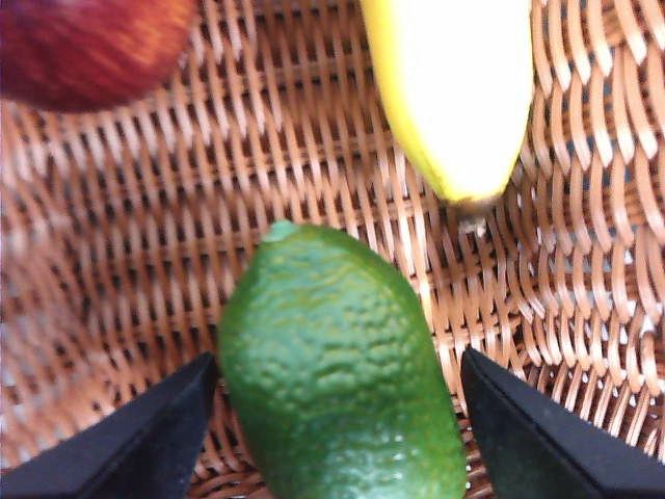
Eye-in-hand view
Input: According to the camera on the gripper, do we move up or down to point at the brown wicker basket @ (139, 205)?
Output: up
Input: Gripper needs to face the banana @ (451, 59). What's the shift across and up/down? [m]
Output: 0.025 to the right / 0.074 up
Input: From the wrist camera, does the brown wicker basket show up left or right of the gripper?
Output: left
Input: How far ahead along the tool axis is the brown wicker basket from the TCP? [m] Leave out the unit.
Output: 0.038
